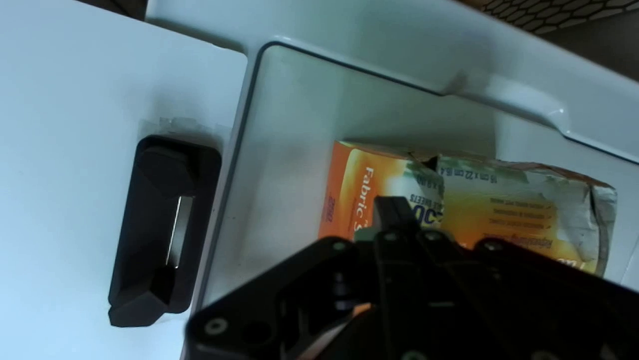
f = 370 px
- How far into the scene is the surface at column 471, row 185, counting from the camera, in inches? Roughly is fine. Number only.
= 9
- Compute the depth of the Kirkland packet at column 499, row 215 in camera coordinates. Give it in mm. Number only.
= 227
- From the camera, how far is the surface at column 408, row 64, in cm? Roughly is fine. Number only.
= 33
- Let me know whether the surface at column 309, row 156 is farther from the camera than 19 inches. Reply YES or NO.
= NO.
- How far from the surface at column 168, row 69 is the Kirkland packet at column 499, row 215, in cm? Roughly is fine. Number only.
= 25
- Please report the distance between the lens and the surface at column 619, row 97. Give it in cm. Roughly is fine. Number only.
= 40
